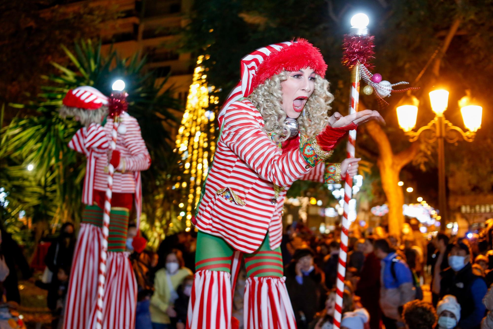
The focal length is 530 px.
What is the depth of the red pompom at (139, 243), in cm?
590.2
